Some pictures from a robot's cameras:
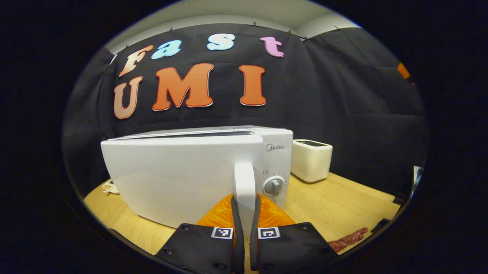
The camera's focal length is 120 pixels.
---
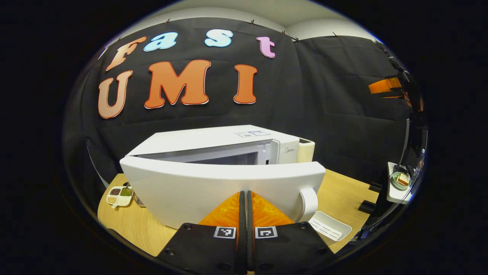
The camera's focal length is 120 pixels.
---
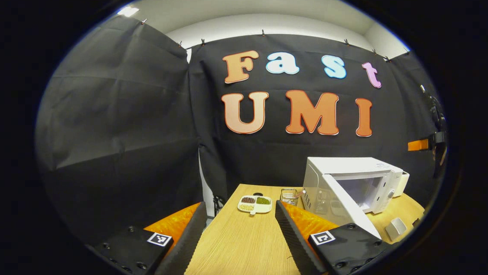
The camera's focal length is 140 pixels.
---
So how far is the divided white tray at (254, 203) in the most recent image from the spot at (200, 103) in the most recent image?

~35.0 inches

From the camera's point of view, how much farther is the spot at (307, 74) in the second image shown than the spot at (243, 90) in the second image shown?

~6.4 inches

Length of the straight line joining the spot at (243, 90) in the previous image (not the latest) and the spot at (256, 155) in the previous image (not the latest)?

~22.6 inches

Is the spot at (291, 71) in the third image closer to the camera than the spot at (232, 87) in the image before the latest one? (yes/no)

no

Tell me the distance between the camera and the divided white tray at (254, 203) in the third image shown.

~23.6 inches

